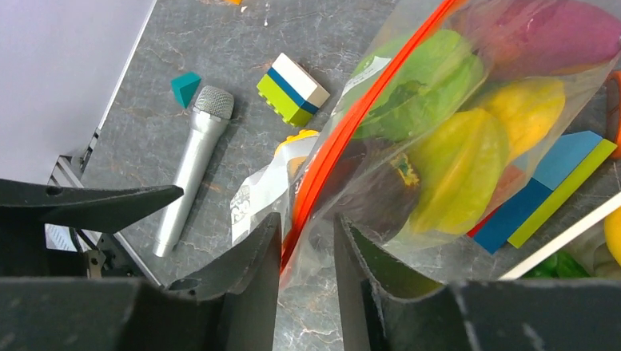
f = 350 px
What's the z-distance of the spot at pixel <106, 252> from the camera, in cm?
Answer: 53
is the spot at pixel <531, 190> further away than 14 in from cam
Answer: no
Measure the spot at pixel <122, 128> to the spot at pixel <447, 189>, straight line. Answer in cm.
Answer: 54
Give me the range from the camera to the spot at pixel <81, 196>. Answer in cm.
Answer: 23
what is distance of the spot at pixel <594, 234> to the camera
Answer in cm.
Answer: 23
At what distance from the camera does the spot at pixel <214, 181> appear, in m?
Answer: 0.45
